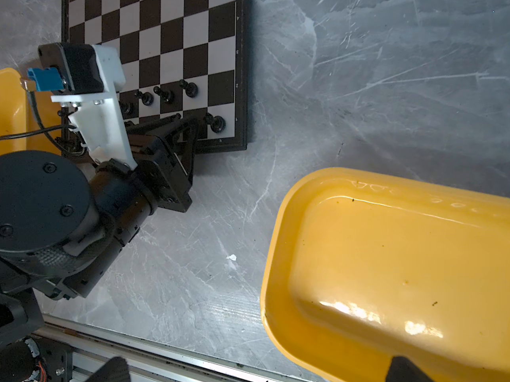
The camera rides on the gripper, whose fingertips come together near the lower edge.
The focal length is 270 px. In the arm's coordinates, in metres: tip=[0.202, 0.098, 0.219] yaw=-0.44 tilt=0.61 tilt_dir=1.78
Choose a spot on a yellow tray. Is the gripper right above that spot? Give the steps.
Yellow tray: at (461, 276)
Going straight down, the gripper lands at: (329, 268)
Gap right in the picture: about 0.116 m
Gap up in the picture: about 0.002 m
Picture right, in the arm's axes = (cos(yaw), sin(yaw)) = (cos(-0.44), sin(-0.44)) = (0.905, -0.426)
Picture up, in the arm's axes = (-sin(yaw), cos(yaw)) = (0.426, 0.905)
Move = gap right * picture right + gap up * picture up = 0.116 * (0.905, -0.426) + 0.002 * (0.426, 0.905) = (0.106, -0.048) m
Target = tip + move = (0.202, 0.098) + (0.106, -0.048) = (0.308, 0.050) m
Distance to move = sqrt(0.106^2 + (-0.048)^2) = 0.116 m
Lined up (within 0.02 m)? 0.116 >= 0.02, so no
